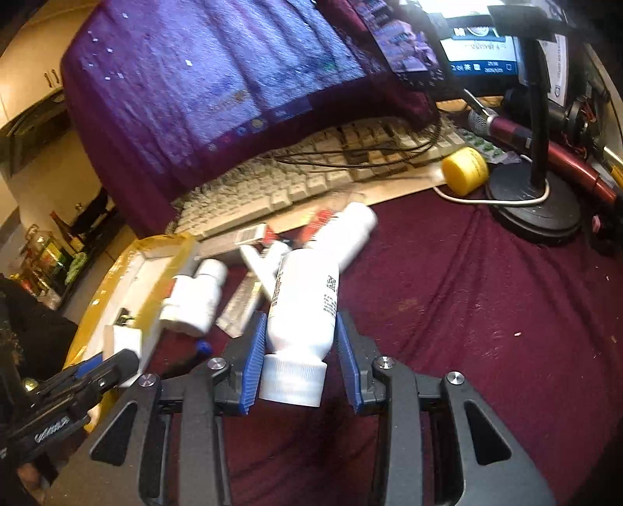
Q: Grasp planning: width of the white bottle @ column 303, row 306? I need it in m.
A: 0.031 metres
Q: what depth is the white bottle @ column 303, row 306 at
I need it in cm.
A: 10.7 centimetres
